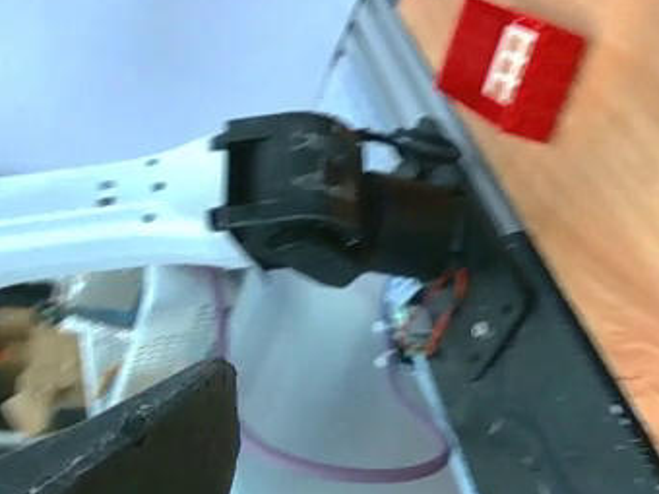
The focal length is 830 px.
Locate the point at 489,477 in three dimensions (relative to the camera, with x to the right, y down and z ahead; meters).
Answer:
(0.090, 0.130, 0.456)

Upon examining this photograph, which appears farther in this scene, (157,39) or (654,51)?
(157,39)

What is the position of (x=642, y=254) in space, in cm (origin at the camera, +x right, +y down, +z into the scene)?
(14.9, 0.4, 37.7)

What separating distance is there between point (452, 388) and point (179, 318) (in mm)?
475

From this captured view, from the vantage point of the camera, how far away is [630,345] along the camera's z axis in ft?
1.228

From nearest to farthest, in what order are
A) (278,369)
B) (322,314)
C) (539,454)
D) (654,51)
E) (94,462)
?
(94,462) < (654,51) < (539,454) < (322,314) < (278,369)

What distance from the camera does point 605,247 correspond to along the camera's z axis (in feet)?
1.325

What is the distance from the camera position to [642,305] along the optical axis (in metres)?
0.371

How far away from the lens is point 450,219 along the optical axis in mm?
507

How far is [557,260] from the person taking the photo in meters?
0.439

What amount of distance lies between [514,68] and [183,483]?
0.377 m

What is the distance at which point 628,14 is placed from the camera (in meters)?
0.416

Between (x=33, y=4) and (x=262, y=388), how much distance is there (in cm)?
38.6

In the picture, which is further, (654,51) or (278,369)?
(278,369)

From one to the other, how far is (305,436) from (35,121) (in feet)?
1.173

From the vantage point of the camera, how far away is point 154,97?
0.785m

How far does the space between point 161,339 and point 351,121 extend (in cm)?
34.6

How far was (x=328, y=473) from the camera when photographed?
660 millimetres

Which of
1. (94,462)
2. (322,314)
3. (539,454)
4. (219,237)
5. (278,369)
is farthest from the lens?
(278,369)

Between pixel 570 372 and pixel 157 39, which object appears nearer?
pixel 570 372

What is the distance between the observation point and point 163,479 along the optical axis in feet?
0.382

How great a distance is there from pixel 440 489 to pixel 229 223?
0.205 m

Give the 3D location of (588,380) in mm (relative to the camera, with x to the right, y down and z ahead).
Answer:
(129, 67, 398)
